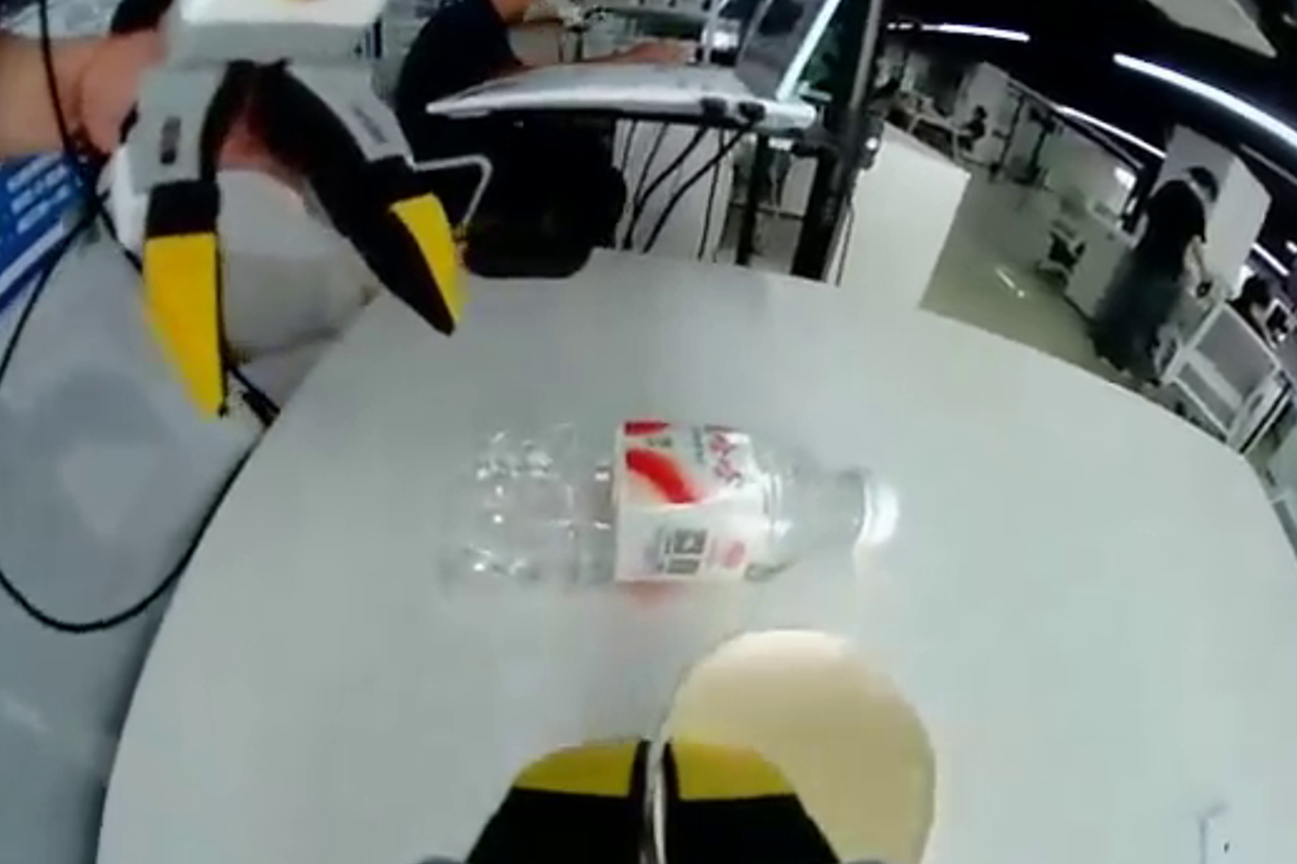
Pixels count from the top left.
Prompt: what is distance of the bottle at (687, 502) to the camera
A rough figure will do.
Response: Approximately 17 centimetres.

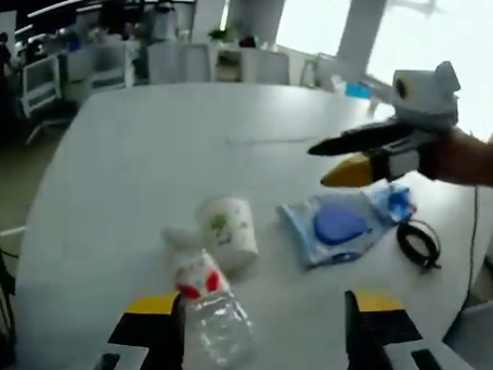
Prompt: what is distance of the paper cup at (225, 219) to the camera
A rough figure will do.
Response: Approximately 27 centimetres.

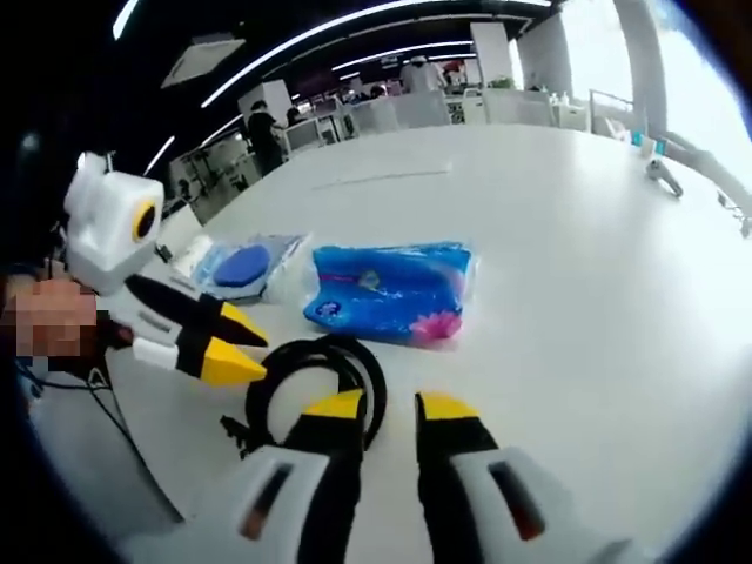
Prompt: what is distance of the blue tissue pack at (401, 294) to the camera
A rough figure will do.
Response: Approximately 20 centimetres.

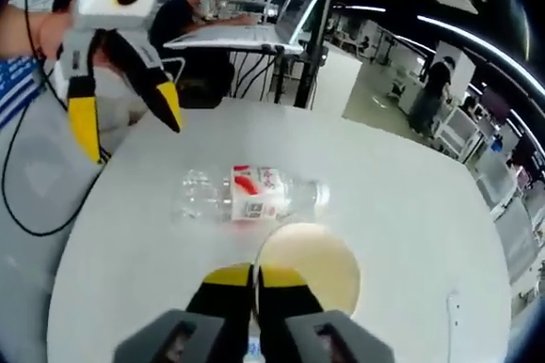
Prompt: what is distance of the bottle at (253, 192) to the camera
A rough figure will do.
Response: Approximately 19 centimetres.

